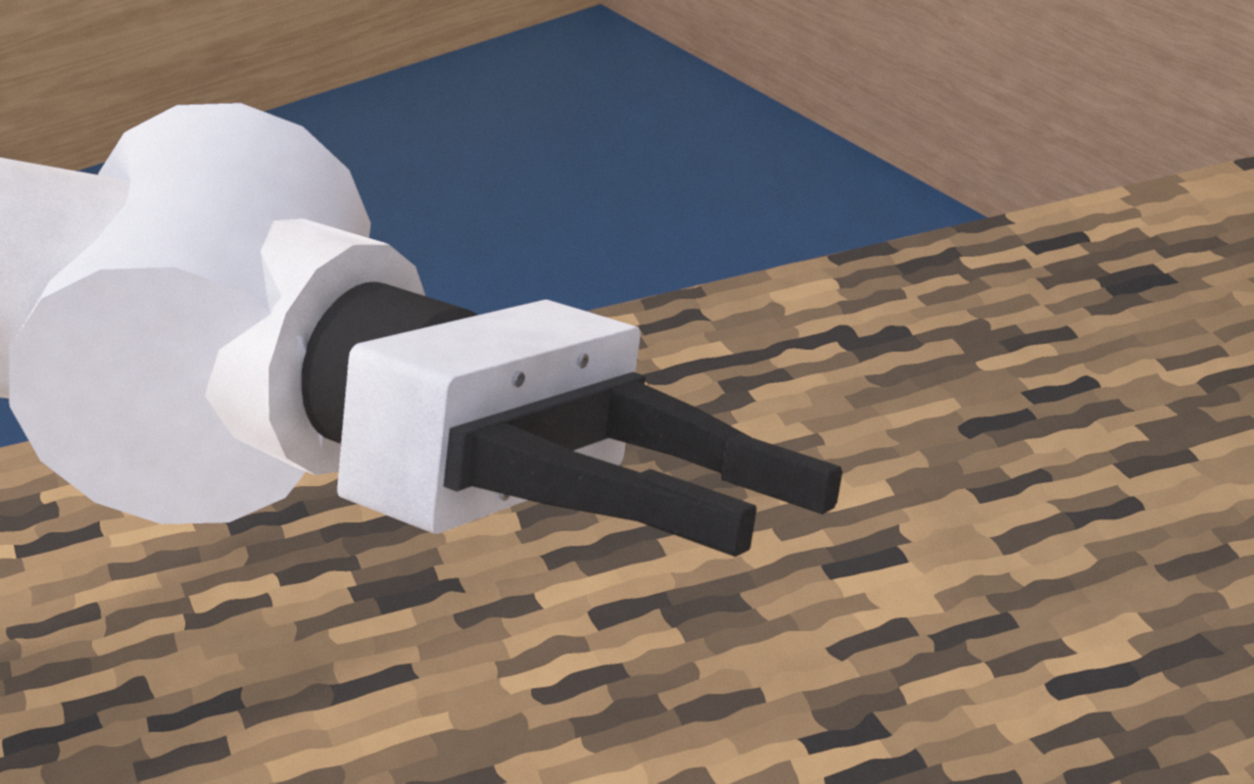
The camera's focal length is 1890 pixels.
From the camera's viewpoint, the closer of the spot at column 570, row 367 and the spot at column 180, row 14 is the spot at column 570, row 367.
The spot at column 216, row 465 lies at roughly 0.6 m from the camera.
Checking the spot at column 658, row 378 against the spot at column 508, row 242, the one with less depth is the spot at column 658, row 378.
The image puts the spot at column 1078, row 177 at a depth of 2.7 m.
